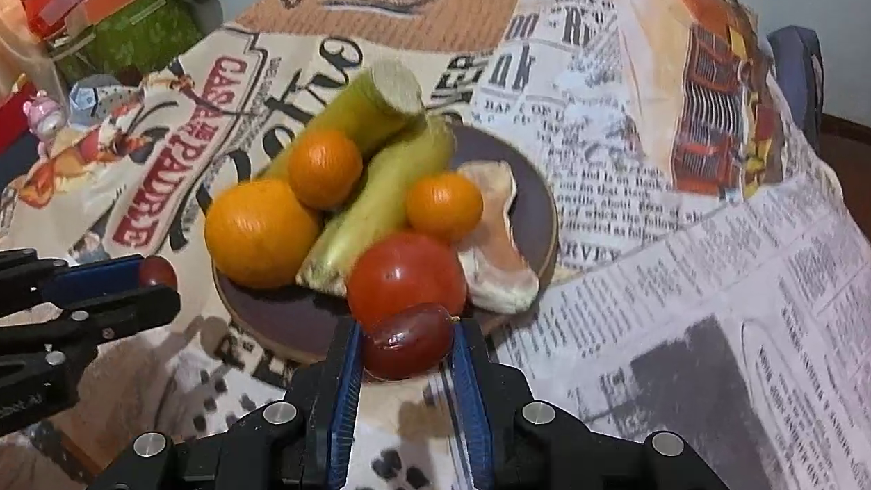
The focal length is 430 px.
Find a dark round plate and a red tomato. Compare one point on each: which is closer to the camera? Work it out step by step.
Dark round plate: pixel (294, 321), depth ~ 20.2 cm
Red tomato: pixel (409, 267), depth ~ 16.3 cm
Depths: 16.3 < 20.2
Closer to the camera: red tomato
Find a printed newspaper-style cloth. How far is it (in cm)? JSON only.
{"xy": [719, 302], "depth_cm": 17.4}
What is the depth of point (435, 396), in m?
0.18
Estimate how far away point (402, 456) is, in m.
0.16
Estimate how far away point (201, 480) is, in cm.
6.0
